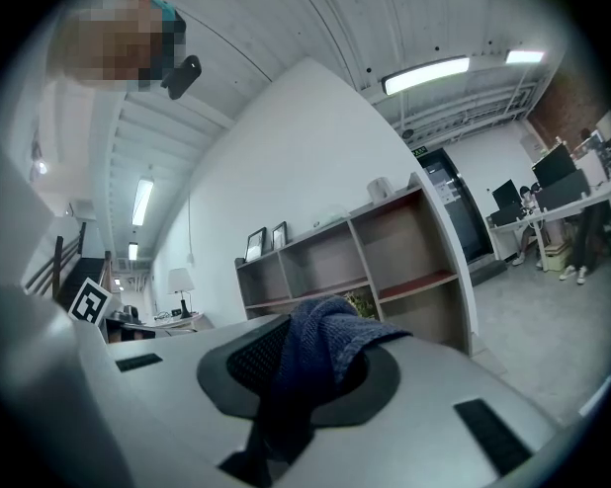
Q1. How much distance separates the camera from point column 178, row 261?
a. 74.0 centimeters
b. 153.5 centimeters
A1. b

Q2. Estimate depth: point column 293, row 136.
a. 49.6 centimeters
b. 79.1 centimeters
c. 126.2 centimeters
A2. b

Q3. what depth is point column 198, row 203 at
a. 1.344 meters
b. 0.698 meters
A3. a

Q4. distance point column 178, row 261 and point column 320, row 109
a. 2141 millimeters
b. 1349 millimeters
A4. a

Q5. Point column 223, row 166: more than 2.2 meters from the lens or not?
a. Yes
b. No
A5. b

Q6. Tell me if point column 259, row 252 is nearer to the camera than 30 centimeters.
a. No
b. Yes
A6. a

